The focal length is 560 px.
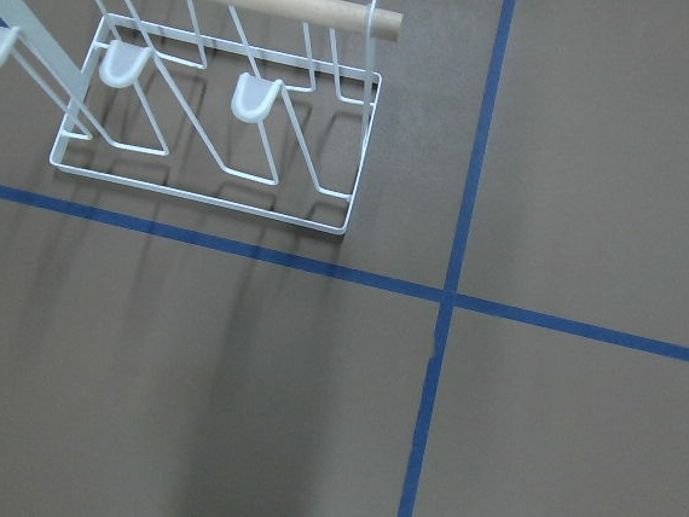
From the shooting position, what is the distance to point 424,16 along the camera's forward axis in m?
0.463

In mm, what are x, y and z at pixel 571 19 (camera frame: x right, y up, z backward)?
(191, 201, -463)

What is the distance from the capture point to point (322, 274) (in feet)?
1.372

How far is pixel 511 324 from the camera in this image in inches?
16.23

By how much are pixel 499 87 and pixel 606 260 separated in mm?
161

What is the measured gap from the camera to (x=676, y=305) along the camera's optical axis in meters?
0.416

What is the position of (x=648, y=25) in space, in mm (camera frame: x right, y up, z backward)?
(256, 196, -462)

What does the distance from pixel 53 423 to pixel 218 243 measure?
0.554 ft

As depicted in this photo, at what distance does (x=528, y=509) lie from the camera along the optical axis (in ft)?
1.267

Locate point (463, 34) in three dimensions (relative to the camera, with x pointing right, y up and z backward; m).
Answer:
(0.099, 0.186, -0.460)

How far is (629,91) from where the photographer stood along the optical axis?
1.477 feet

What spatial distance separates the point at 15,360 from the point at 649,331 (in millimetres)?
462

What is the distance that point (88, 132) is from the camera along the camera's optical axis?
417 millimetres

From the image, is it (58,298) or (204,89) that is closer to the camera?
(58,298)

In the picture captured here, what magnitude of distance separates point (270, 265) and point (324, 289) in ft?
0.147

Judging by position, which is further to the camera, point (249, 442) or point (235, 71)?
point (235, 71)

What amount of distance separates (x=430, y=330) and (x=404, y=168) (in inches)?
4.99

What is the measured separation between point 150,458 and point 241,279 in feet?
0.453

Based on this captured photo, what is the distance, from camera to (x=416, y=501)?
387 millimetres

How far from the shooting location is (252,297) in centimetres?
41.5

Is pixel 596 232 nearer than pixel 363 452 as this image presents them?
No
